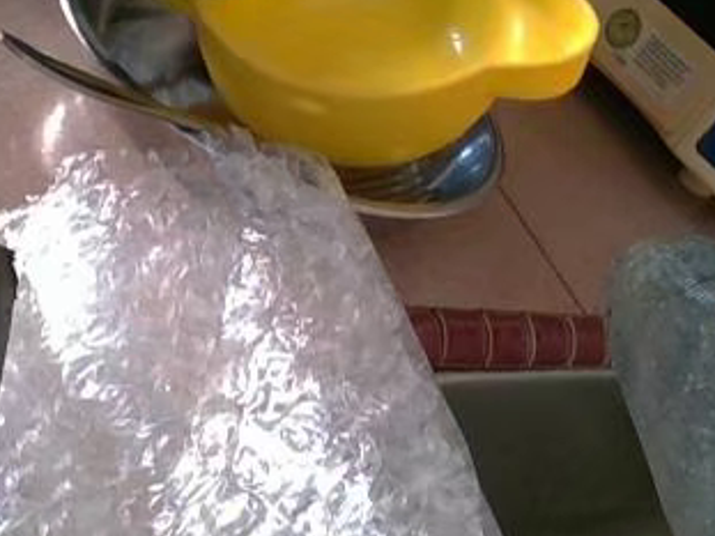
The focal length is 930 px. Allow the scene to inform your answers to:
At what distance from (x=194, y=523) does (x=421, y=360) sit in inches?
2.80

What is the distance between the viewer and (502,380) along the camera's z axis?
1.022ft

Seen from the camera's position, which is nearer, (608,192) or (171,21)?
(171,21)

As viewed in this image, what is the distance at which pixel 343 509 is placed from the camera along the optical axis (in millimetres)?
174

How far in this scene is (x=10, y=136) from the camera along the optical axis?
9.98 inches

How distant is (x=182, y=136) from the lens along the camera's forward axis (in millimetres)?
268

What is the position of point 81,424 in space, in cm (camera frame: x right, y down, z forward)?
(-5.2, 2.9, 16.7)

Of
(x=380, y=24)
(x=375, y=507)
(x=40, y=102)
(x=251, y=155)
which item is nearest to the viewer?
(x=375, y=507)

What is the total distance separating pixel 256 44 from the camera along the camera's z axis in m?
0.29

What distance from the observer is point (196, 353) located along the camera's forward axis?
190mm

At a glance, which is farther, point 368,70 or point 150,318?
point 368,70

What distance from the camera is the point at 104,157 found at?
223mm

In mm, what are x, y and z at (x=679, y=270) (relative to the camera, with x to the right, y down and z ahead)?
(29, 0, 89)

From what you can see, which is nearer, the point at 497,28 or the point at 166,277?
the point at 166,277

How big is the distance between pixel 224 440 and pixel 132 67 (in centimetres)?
16.0

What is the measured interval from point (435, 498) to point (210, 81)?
6.99 inches

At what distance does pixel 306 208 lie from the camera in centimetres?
23.1

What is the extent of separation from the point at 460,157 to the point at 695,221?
0.17 meters

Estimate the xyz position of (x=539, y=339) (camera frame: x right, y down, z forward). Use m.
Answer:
(0.060, 0.023, 0.318)

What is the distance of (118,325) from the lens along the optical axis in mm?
188

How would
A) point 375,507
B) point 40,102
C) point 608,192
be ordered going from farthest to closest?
point 608,192
point 40,102
point 375,507

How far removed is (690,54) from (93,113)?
10.69 inches

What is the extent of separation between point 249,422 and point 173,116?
0.10 m
